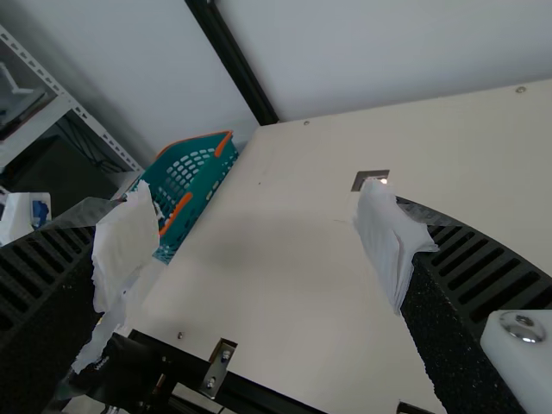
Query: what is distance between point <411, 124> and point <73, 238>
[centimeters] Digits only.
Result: 67.4
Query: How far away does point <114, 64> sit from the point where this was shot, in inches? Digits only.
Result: 42.6
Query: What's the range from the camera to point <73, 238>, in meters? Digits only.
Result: 0.084
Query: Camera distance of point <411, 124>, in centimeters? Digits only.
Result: 65.7
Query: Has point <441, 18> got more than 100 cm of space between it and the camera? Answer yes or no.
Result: No
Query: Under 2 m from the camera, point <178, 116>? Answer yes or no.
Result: Yes
